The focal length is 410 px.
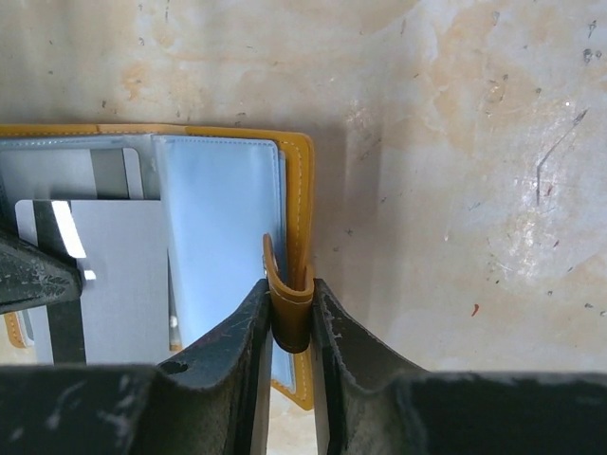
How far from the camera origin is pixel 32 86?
17.9 cm

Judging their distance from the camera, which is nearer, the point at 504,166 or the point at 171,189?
the point at 504,166

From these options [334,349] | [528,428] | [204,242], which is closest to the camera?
[528,428]

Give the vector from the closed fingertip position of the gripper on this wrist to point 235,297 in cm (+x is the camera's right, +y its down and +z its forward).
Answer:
(-2.3, 0.6, 1.2)

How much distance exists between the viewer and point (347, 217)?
0.155m

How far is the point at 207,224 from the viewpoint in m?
0.156

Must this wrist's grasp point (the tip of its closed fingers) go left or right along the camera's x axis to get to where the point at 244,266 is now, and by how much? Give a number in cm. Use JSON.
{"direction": "left", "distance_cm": 1.8}

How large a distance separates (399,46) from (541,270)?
0.090 meters

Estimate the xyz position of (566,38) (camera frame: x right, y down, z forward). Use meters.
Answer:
(0.078, -0.056, 0.121)

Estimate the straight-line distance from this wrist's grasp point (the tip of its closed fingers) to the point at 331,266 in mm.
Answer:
21

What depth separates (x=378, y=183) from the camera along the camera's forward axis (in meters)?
0.148

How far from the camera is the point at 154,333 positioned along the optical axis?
17.8 cm

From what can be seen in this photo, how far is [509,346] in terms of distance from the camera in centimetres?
15.1

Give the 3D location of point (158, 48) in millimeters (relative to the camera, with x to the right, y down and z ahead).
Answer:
(-56, -69, 158)

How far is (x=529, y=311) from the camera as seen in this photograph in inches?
5.73

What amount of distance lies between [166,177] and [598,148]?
149 millimetres

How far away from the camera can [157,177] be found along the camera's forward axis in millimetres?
162

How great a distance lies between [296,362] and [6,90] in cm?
17.6

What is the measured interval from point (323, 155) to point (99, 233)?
0.095m

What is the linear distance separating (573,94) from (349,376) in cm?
11.5

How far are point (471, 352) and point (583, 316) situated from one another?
0.040m

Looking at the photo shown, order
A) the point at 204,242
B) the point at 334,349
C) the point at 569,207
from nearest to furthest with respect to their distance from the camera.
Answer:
the point at 334,349
the point at 569,207
the point at 204,242

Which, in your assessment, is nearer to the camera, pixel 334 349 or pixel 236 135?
pixel 334 349

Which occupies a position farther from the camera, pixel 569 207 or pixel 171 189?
pixel 171 189

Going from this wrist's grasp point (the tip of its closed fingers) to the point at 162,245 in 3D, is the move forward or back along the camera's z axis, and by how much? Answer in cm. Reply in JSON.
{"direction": "forward", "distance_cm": 1.8}

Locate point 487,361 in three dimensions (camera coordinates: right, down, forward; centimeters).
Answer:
(7.0, 5.1, 15.5)

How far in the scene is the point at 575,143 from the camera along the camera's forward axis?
12.8cm
